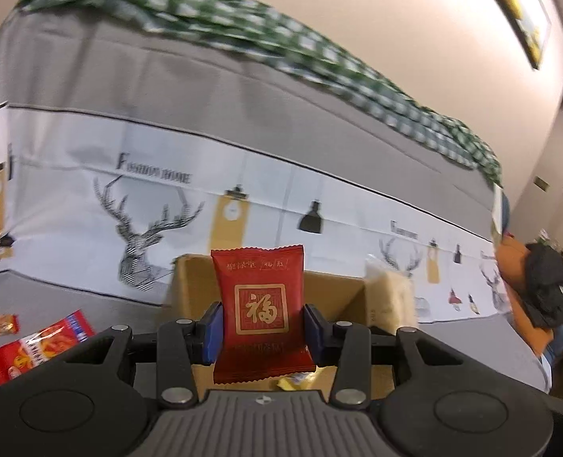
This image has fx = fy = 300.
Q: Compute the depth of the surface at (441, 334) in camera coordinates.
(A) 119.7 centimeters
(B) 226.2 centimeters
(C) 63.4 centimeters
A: (C)
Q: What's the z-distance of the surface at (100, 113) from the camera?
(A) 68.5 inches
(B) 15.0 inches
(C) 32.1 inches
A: (B)
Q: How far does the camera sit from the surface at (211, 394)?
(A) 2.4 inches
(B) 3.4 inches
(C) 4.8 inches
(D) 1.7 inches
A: (A)
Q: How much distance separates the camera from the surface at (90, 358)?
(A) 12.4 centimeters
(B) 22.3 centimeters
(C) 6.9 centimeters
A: (C)
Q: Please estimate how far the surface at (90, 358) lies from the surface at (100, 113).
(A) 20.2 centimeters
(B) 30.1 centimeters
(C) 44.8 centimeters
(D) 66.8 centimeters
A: (C)
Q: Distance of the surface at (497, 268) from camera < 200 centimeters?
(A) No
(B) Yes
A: (B)
